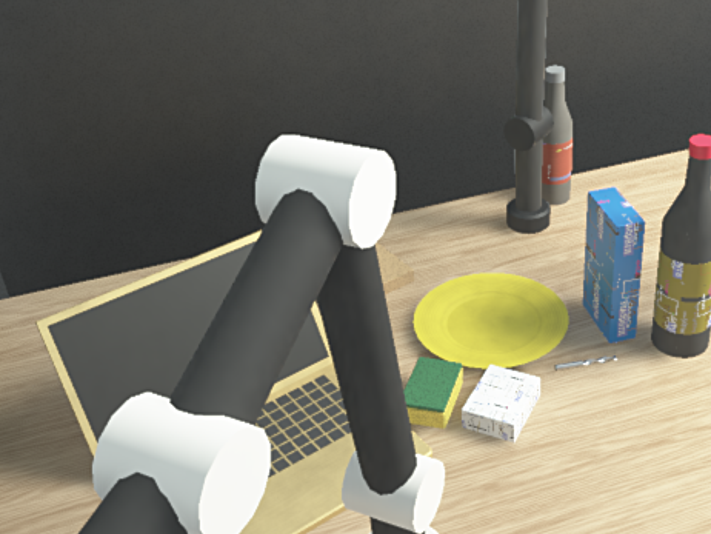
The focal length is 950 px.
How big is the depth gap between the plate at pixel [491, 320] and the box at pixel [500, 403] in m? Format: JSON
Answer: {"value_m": 0.18}
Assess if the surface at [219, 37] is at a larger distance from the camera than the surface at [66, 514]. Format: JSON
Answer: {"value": true}
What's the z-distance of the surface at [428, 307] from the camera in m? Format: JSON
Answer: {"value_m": 1.35}
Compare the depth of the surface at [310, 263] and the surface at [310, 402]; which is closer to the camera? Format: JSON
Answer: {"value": "surface at [310, 263]"}
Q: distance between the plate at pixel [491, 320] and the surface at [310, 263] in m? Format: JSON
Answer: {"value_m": 0.73}
